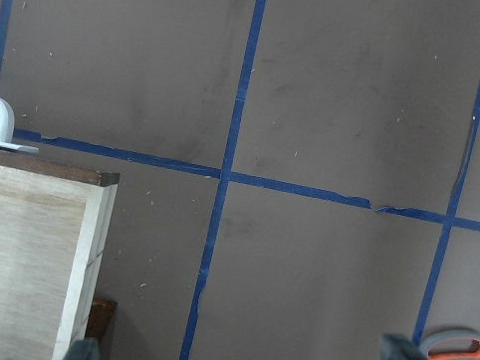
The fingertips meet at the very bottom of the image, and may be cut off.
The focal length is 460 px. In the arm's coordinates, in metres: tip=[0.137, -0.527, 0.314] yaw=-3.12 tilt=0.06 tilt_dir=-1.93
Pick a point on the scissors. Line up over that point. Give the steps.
Scissors: pixel (465, 358)
Where the gripper would land: (208, 222)
Gap right in the picture ≈ 0.272 m
Gap up in the picture ≈ -0.154 m
Picture right, in the arm's axes = (cos(yaw), sin(yaw)) = (cos(-3.12), sin(-3.12)) = (-1.000, -0.022)
Picture up, in the arm's axes = (-sin(yaw), cos(yaw)) = (0.022, -1.000)
Move = gap right * picture right + gap up * picture up = 0.272 * (-1.000, -0.022) + (-0.154) * (0.022, -1.000) = (-0.275, 0.148) m
New position = tip + move = (0.137, -0.527) + (-0.275, 0.148) = (-0.138, -0.379) m
Length of the move = sqrt((-0.275)^2 + 0.148^2) = 0.312 m
Lined up already (within 0.02 m)? 0.312 >= 0.02, so no
